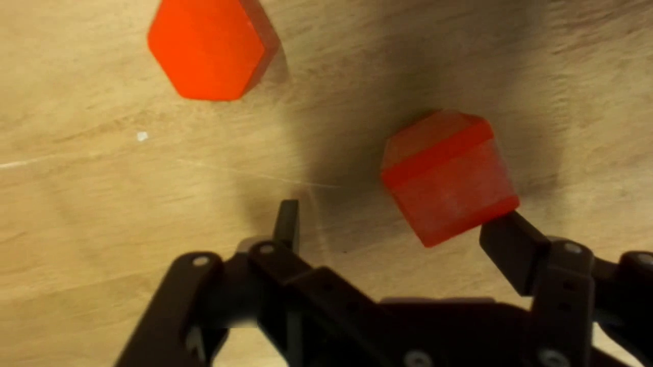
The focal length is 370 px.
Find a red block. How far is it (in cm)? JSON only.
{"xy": [445, 177], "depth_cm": 13.1}
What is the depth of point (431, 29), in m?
0.14
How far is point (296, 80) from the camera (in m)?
0.15
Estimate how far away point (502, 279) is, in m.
0.19
